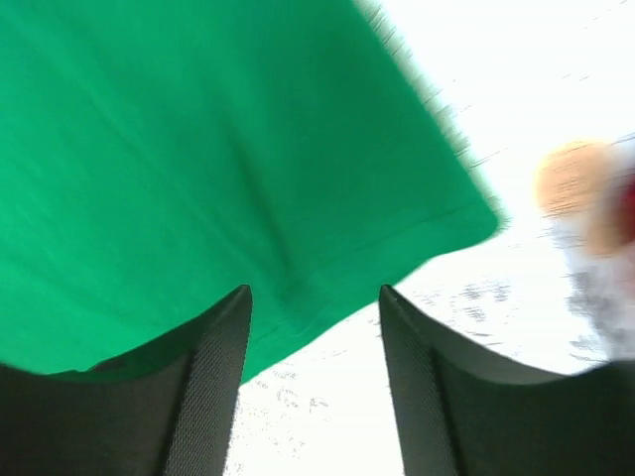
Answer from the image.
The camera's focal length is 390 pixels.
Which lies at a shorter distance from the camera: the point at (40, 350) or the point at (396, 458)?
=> The point at (396, 458)
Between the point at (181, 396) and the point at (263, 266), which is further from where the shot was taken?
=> The point at (263, 266)
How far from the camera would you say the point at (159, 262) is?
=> 203 mm
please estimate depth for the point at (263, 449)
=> 279 mm
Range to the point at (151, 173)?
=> 180 mm
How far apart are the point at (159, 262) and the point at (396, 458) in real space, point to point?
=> 154 mm
